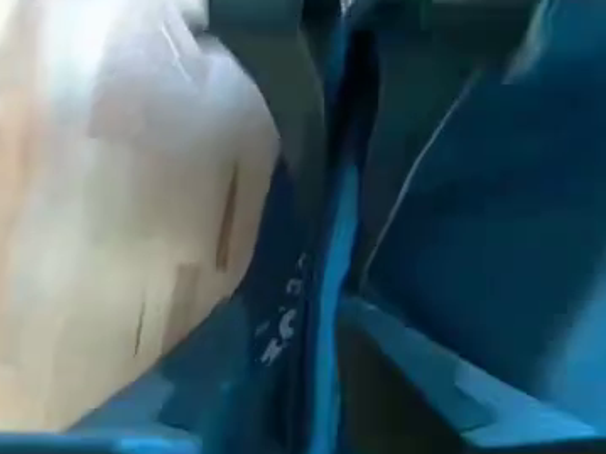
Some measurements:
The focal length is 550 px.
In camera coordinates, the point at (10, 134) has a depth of 19 cm.
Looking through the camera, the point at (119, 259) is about 20 cm away.
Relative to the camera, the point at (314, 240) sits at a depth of 15 cm.
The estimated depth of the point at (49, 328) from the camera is 19 cm.
